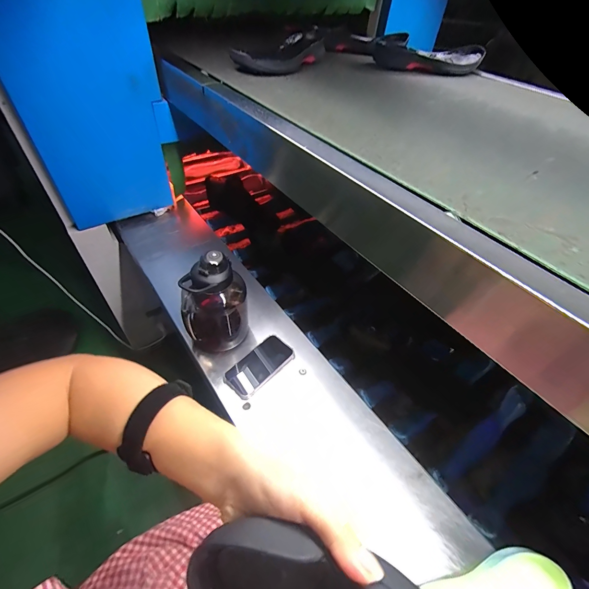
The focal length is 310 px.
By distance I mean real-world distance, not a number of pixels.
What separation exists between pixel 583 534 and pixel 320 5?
1453 mm

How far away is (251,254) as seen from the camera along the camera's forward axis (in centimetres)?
104.3

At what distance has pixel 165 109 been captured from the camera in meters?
0.866

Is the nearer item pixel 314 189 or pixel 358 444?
pixel 358 444

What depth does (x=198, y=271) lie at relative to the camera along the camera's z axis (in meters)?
0.585

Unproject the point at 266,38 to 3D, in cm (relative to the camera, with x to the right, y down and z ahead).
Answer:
(-8.9, -82.4, 101.2)

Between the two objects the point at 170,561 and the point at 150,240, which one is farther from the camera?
the point at 150,240

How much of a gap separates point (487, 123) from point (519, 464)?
0.703 meters

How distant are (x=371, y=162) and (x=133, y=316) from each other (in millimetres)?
1183

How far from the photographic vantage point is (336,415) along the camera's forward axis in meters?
0.635

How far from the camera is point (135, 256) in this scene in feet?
3.112

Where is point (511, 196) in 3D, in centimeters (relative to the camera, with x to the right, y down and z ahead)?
(28.9, -13.1, 42.0)

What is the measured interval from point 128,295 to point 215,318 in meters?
0.744

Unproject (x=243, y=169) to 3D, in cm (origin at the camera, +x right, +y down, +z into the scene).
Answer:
(-23.6, -57.6, 144.9)

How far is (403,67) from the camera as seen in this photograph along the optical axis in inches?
33.83

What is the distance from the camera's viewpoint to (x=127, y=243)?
3.217ft

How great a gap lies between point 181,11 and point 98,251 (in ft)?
2.368

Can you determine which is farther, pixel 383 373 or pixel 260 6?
pixel 260 6

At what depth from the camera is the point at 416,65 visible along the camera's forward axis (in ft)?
2.858

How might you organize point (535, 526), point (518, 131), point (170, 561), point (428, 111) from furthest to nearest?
point (428, 111) > point (518, 131) > point (535, 526) > point (170, 561)

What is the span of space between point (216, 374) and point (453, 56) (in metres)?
1.102

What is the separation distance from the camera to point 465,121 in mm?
633

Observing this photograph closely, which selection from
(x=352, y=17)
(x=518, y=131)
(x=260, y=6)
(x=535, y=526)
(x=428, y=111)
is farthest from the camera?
(x=352, y=17)
